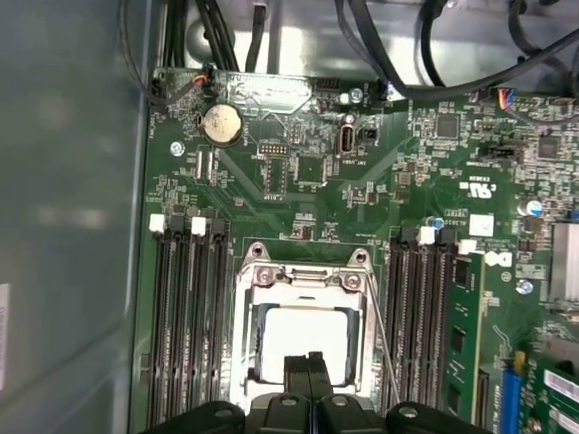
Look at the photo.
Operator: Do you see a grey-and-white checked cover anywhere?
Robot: No
Operator: Would you say point (334, 374) lies more than 10 cm from where the camera is?
Robot: Yes
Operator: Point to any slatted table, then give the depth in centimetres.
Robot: I don't see any slatted table in this image.
Operator: At which pixel can you see a socket, and how far away, in centimetres?
Robot: (363, 337), 21.4 cm
